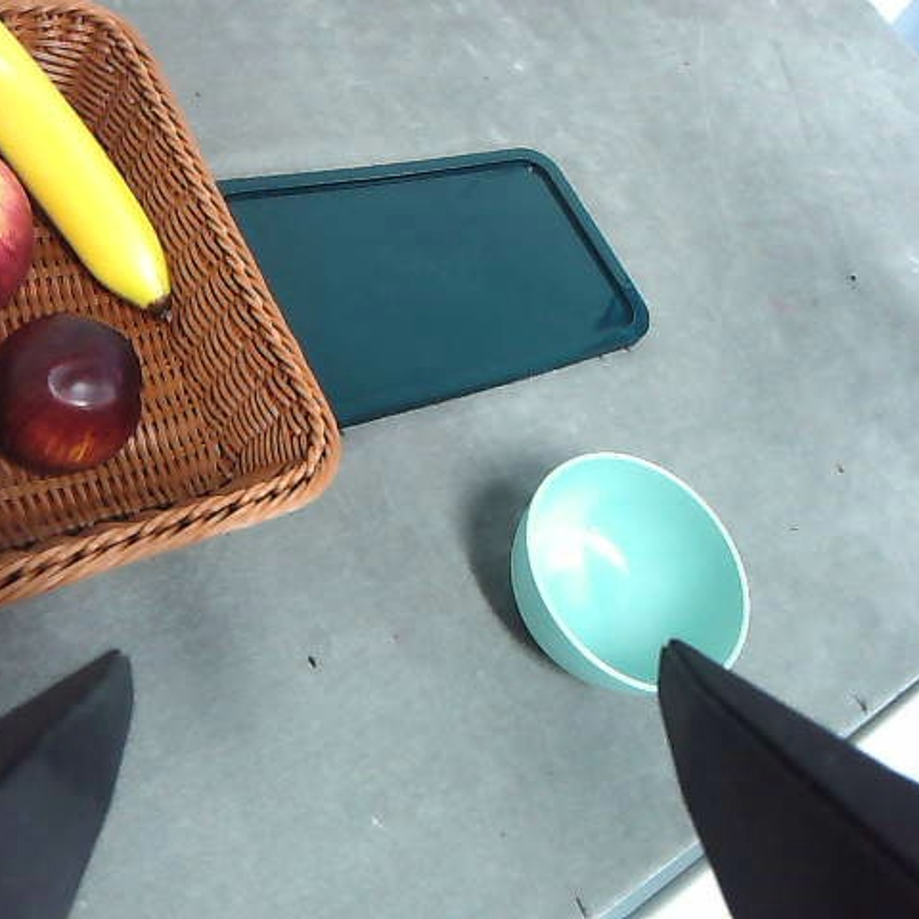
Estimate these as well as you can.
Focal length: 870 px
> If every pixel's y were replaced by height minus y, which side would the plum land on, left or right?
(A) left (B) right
A
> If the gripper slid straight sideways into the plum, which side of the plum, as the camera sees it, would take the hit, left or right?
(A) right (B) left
A
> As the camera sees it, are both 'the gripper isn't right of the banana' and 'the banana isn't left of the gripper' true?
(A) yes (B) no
B
